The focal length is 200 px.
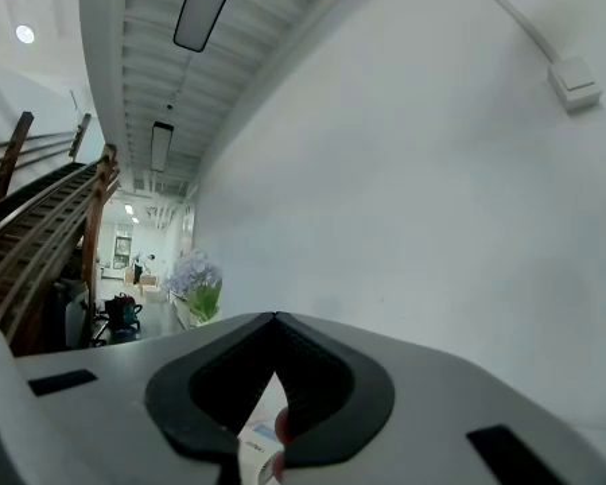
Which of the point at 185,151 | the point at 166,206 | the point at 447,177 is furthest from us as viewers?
the point at 166,206

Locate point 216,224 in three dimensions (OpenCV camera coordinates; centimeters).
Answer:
(-72.0, -14.1, 158.1)

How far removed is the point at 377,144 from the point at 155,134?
2.04 m

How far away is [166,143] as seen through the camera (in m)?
1.67

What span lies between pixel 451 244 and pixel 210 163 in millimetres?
2284

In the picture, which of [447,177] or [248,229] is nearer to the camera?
[447,177]

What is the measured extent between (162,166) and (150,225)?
2.07 metres

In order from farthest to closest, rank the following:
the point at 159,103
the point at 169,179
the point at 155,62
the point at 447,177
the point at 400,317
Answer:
the point at 169,179, the point at 159,103, the point at 155,62, the point at 400,317, the point at 447,177

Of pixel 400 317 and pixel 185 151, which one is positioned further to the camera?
pixel 185 151

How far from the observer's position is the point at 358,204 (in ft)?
1.86

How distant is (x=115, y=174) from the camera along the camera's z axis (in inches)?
86.48

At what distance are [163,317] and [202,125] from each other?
3007 millimetres

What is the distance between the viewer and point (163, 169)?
2246 mm

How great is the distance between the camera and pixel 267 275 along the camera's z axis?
924 mm

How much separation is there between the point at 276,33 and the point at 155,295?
4.48 metres

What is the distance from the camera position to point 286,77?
0.91 meters

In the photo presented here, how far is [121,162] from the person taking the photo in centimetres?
219.0

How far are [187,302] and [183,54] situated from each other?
5.758ft

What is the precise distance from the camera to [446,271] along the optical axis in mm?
388

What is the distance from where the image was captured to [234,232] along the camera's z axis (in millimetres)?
1256

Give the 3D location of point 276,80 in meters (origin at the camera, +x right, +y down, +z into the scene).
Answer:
(-0.136, -0.982, 0.990)

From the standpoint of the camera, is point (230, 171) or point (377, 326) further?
point (230, 171)

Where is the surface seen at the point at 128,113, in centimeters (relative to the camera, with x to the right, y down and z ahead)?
(-189.1, -136.9, 144.9)
